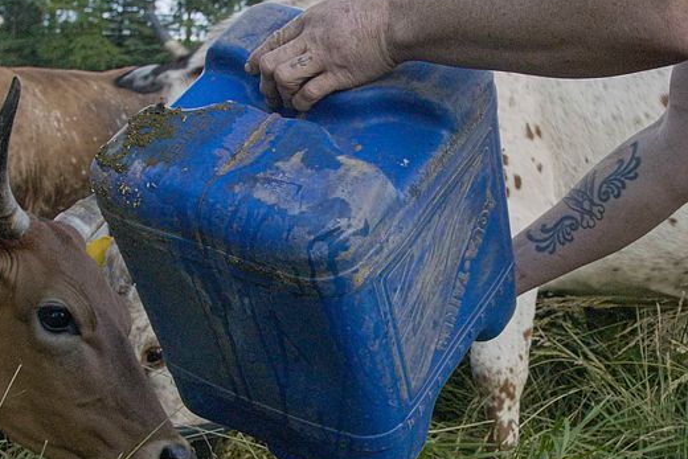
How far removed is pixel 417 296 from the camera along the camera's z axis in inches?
77.4

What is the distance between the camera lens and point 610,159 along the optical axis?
9.08ft

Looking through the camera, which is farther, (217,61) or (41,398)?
(41,398)

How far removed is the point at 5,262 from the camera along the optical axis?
334cm

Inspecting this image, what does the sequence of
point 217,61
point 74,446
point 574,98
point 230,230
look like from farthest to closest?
point 574,98
point 74,446
point 217,61
point 230,230

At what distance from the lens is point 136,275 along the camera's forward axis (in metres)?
2.05

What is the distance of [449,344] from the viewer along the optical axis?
84.9 inches

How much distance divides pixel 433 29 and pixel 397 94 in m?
0.23

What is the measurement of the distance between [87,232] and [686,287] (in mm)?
2105

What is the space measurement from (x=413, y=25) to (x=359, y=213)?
10.7 inches

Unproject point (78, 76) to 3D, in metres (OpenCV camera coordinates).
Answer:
(-1.56, -0.90, 7.65)

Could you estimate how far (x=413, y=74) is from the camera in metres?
2.04

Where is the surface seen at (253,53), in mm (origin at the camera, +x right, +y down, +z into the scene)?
(-137, -265, 1968)

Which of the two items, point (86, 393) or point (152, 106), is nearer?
point (152, 106)

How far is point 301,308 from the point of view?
1.82 metres

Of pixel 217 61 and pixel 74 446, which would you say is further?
pixel 74 446

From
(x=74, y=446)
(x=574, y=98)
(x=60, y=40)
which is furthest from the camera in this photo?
(x=60, y=40)

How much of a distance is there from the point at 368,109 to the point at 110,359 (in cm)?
156

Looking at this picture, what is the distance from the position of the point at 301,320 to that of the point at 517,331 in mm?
2272

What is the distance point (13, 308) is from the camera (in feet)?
10.9

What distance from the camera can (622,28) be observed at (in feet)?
5.36

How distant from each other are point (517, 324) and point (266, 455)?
3.23 feet

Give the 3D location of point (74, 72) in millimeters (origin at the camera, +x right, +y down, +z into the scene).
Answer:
(-1557, -909, 7510)
